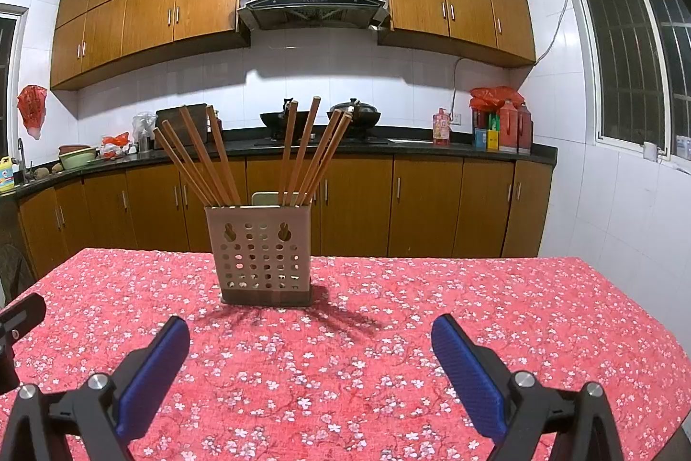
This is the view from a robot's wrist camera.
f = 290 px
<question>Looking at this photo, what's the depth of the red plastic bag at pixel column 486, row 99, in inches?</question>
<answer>63.4</answer>
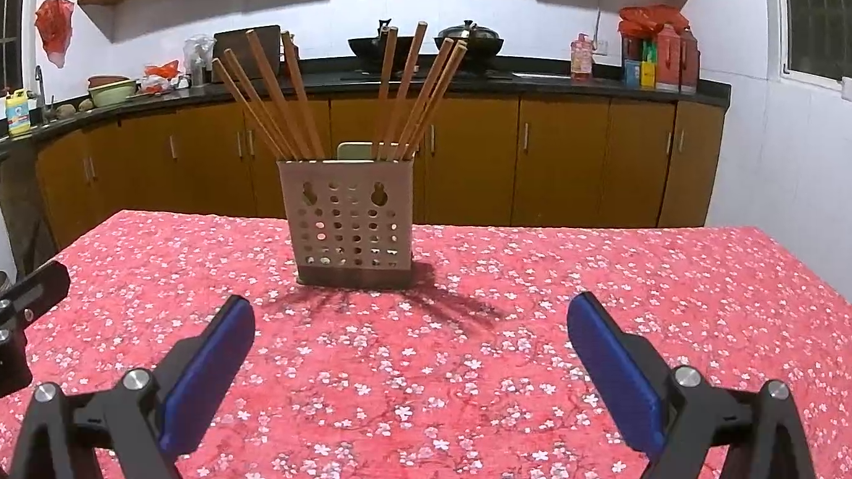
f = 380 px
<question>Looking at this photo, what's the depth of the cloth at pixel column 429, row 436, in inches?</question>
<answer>8.8</answer>
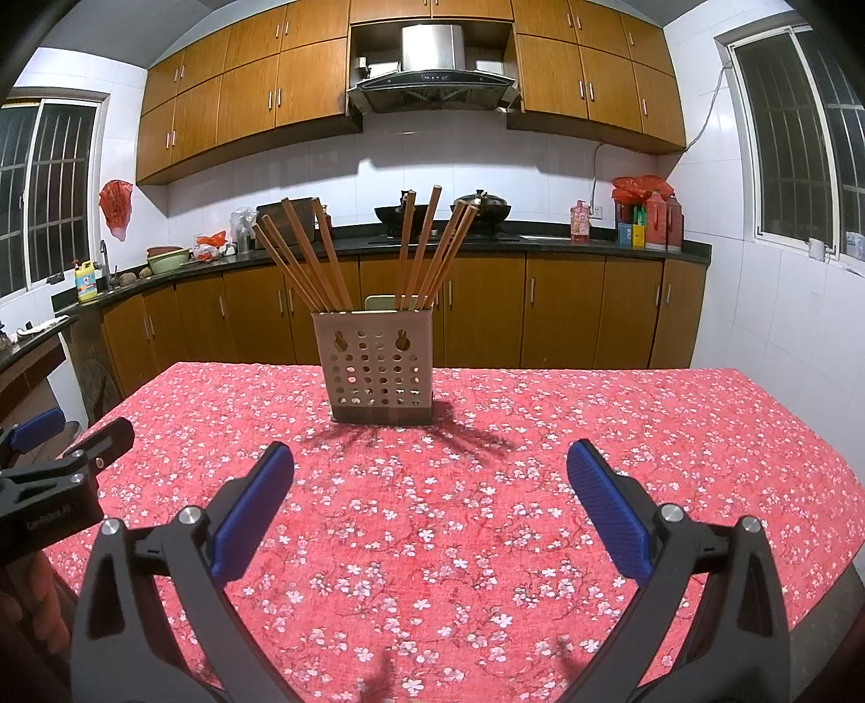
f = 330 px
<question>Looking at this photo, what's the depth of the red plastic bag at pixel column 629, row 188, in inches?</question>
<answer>63.2</answer>
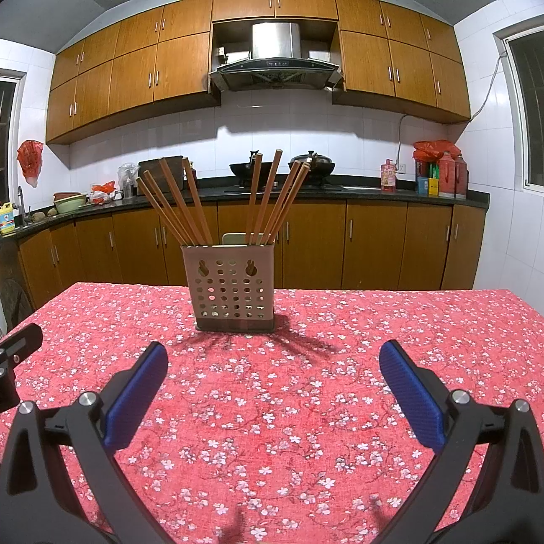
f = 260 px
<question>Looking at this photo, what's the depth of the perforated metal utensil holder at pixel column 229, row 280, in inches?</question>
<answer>14.2</answer>
